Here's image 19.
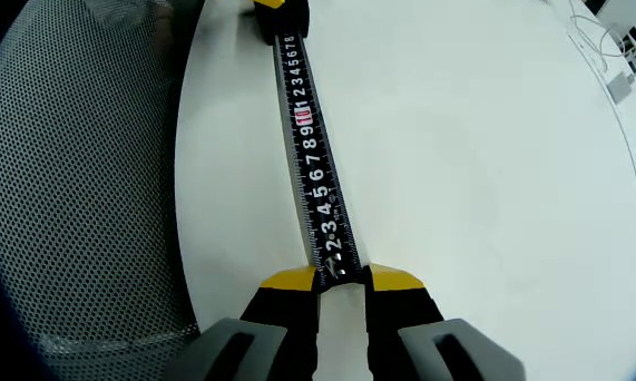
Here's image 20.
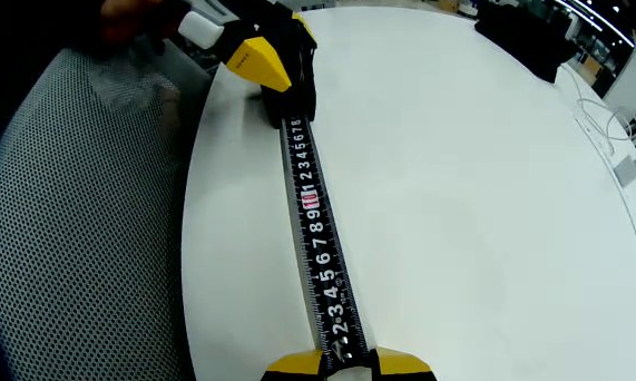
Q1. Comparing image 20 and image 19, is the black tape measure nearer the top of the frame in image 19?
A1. Yes.

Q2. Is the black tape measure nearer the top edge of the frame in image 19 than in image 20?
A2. Yes.

